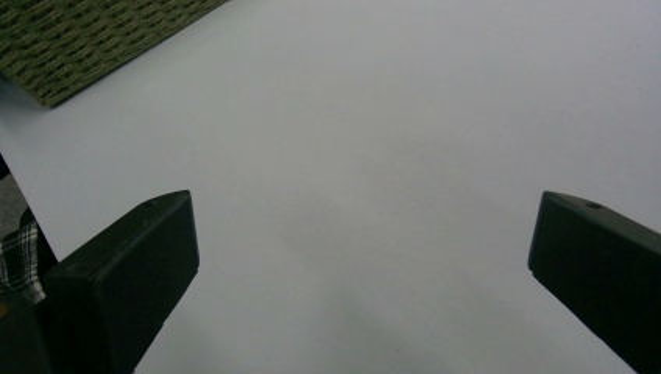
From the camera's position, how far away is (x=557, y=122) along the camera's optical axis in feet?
0.78

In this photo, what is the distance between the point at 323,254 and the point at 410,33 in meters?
0.23

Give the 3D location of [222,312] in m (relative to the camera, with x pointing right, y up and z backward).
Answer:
(-0.064, -0.075, -0.202)

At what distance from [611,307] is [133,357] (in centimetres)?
9.6

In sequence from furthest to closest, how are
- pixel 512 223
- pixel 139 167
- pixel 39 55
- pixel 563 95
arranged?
1. pixel 39 55
2. pixel 139 167
3. pixel 563 95
4. pixel 512 223

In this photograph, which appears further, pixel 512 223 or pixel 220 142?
pixel 220 142

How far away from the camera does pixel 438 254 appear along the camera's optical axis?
0.654ft

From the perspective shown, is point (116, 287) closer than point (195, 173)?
Yes

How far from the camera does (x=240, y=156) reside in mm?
270

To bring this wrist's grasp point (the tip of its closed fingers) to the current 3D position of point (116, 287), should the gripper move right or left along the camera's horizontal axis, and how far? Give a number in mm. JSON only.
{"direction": "left", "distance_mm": 46}

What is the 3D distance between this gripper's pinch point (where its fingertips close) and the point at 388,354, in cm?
10.4

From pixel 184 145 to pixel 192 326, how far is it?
152mm

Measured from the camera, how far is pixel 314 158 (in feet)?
0.84

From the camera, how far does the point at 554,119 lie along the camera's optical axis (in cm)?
24.1

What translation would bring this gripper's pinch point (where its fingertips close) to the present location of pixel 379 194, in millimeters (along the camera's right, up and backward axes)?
(25, 2, -117)

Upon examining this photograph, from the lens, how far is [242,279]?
0.693 ft

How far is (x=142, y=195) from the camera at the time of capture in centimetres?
26.3

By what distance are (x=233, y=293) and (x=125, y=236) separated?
152 mm

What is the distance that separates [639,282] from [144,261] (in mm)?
96

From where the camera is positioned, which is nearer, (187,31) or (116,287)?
(116,287)

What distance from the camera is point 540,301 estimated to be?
6.95 inches

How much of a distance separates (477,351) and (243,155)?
8.08 inches

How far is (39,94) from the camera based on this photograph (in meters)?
0.33

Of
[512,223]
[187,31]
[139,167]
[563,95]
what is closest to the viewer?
[512,223]

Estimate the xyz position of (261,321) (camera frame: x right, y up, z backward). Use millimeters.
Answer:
(-40, -78, -195)

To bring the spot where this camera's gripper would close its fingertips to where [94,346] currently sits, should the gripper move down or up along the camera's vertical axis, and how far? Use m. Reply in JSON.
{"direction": "down", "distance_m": 0.021}

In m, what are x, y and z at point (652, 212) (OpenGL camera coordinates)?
(0.185, -0.015, -0.193)
